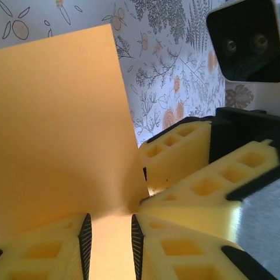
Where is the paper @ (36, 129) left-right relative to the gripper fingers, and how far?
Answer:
3 centimetres left
